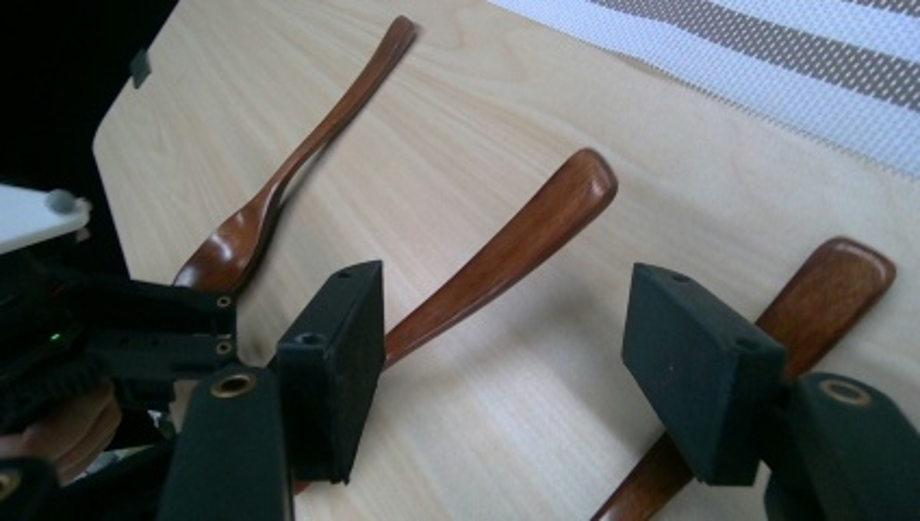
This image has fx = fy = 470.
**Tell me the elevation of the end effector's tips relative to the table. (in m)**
0.044

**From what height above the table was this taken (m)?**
0.141

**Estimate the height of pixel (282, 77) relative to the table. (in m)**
0.000

